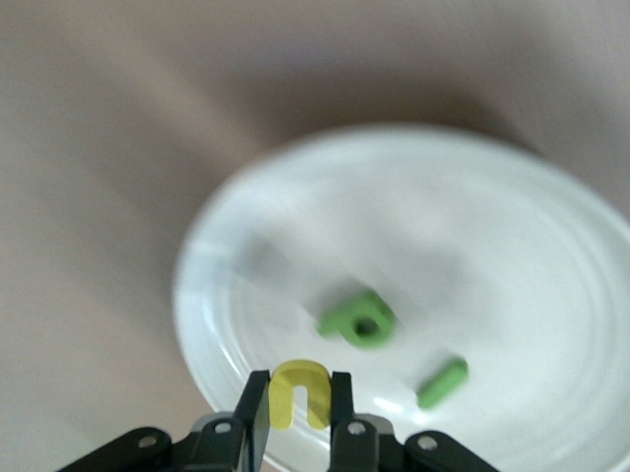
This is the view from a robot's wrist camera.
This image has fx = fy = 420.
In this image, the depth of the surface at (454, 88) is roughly 14.2 cm.
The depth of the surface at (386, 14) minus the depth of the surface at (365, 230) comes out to -3.0 cm.
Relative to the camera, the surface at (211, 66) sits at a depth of 16.2 cm.
